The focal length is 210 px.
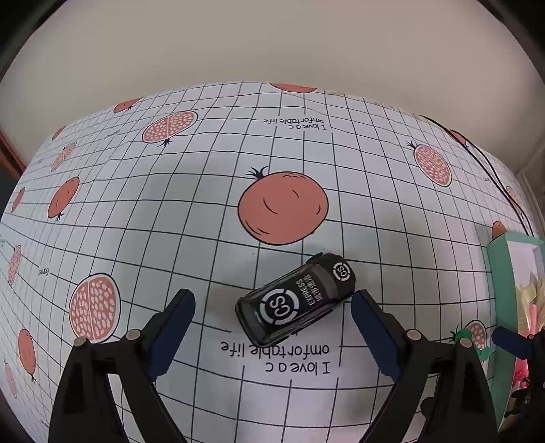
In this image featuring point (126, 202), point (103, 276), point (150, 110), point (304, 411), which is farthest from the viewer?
point (150, 110)

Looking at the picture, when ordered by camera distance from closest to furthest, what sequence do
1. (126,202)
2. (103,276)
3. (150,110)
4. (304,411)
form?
(304,411) < (103,276) < (126,202) < (150,110)

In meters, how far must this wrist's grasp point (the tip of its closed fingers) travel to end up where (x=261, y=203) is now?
0.065

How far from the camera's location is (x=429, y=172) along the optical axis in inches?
7.12

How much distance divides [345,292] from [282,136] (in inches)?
6.23

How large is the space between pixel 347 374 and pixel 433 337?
0.076 m

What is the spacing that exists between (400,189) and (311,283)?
0.450 ft

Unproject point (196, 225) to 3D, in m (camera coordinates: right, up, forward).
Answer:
(-0.056, 0.006, 0.150)

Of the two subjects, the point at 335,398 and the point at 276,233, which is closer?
the point at 335,398

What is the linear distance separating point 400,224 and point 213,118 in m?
0.225

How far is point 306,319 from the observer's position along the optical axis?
101 mm

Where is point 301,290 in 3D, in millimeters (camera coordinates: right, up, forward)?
(15, -28, 101)

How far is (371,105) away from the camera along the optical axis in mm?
235

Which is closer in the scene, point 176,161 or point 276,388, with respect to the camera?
point 276,388

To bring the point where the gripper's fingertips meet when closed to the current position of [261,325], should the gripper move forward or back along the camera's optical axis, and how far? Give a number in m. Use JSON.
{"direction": "back", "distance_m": 0.035}

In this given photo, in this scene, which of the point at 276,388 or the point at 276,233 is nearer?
the point at 276,388

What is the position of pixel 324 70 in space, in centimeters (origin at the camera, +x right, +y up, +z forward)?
(8.3, 25.7, 24.6)

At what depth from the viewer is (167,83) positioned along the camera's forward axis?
264 millimetres

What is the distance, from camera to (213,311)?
0.123 m

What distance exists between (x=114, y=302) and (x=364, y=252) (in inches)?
7.60

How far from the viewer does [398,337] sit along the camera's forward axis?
6.7 centimetres

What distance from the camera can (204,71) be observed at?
25.6 cm

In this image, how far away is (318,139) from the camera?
19.3 cm

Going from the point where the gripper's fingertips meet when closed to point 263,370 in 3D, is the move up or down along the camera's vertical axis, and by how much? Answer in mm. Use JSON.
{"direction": "down", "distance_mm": 47}

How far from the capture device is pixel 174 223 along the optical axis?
151mm

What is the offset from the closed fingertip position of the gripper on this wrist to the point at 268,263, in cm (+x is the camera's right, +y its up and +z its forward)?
(-0.1, 1.5, 0.7)

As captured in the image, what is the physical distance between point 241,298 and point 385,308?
0.318 ft
